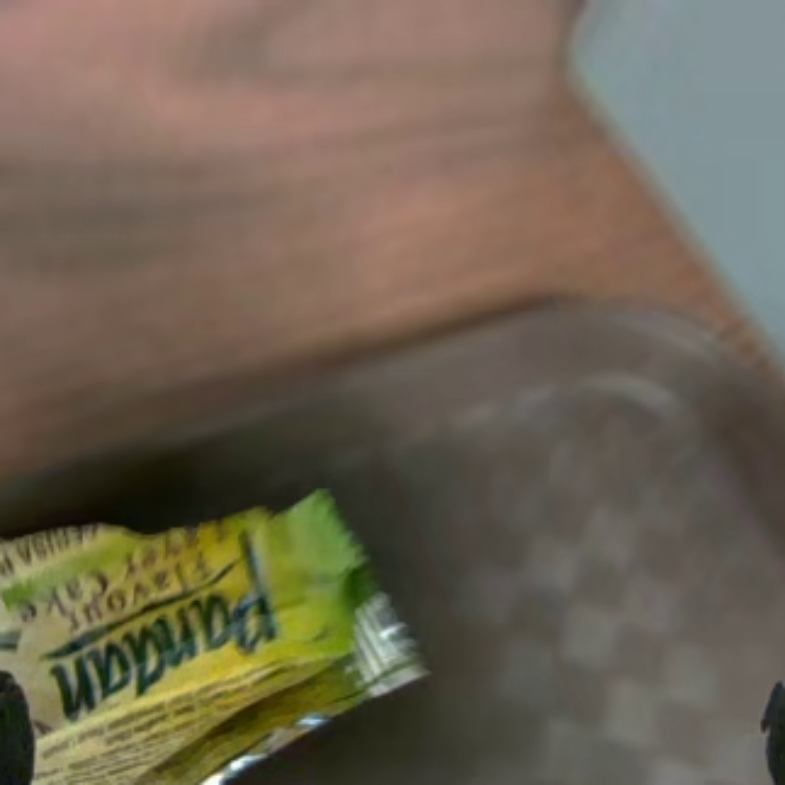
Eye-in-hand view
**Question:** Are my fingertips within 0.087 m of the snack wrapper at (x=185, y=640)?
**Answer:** Yes

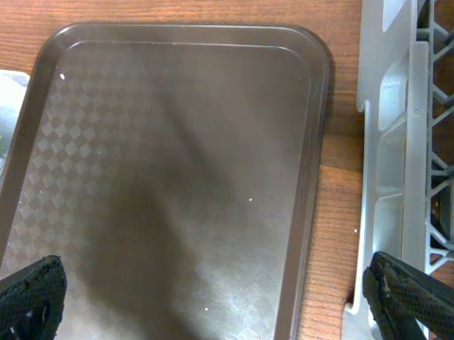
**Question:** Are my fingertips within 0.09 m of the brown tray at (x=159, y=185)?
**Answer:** No

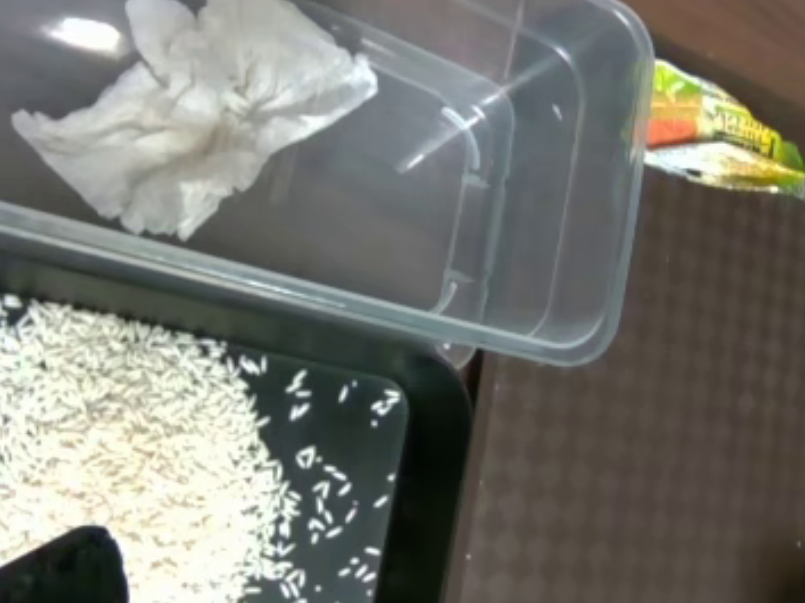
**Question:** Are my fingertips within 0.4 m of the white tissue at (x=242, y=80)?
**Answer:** Yes

